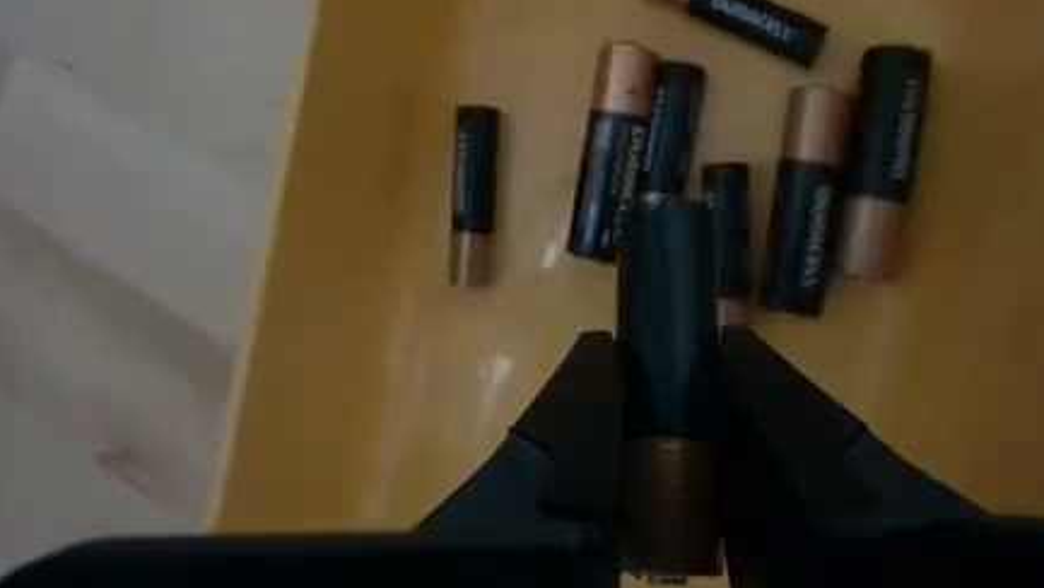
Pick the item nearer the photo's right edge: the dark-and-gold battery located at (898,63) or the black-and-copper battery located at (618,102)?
the dark-and-gold battery

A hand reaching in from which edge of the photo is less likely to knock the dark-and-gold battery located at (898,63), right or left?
left

